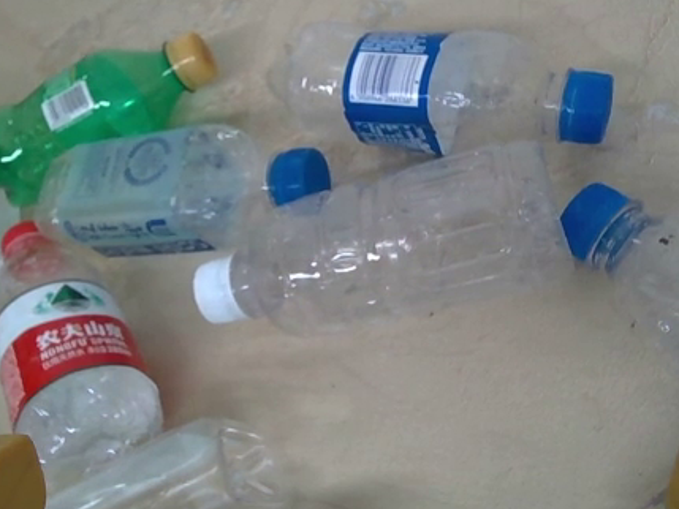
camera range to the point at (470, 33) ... 0.275 metres
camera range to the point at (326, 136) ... 0.332 metres
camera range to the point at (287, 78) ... 0.302 metres
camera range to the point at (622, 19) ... 0.299 metres
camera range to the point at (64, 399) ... 0.263 metres
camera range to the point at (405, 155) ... 0.316 metres
